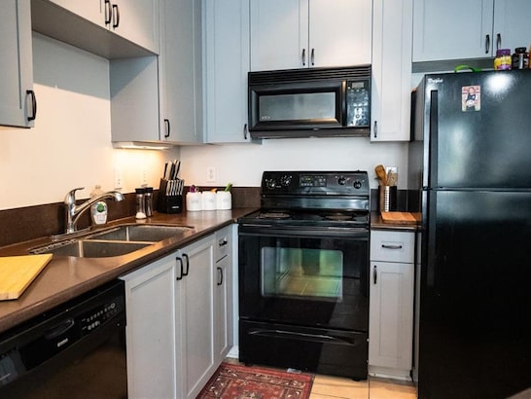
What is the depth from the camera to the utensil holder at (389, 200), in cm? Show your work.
Edges: (388, 185), (388, 211)
Physical size across the line of sight ~ 16.9 cm
Size in pixels = 211 - 185 = 26 px
Focal length ~ 400 px
Distance from the camera = focal length * physical size / size in pixels = 400 * 16.9 / 26 = 260.0 cm
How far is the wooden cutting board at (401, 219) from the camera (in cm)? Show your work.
Edges: (380, 217), (421, 218)
Physical size across the line of sight ~ 23.4 cm
Size in pixels = sqrt((421 - 380)**2 + (218 - 217)**2) = 41 px
Distance from the camera = focal length * physical size / size in pixels = 400 * 23.4 / 41 = 228.3 cm
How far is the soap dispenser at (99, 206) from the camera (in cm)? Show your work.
Edges: (98, 184), (99, 225)
Physical size across the line of sight ~ 21.3 cm
Size in pixels = sqrt((99 - 98)**2 + (225 - 184)**2) = 41 px
Distance from the camera = focal length * physical size / size in pixels = 400 * 21.3 / 41 = 207.8 cm
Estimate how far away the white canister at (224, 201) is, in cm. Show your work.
Edges: (223, 190), (223, 210)
Physical size across the line of sight ~ 13.7 cm
Size in pixels = 210 - 190 = 20 px
Distance from the camera = focal length * physical size / size in pixels = 400 * 13.7 / 20 = 274.0 cm
